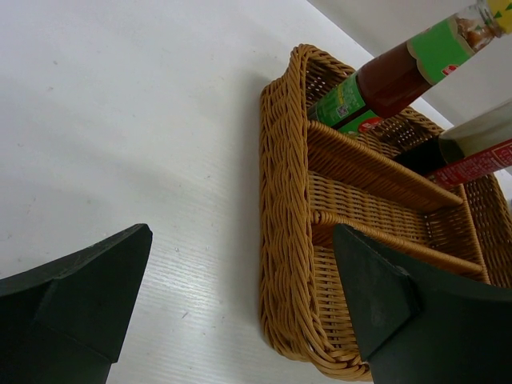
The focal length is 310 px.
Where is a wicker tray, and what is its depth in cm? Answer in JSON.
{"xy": [324, 179], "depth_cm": 33.1}
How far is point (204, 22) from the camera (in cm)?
33.3
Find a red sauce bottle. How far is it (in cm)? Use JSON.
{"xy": [392, 80], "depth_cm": 25.2}
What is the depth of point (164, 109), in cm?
26.6
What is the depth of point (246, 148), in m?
0.300
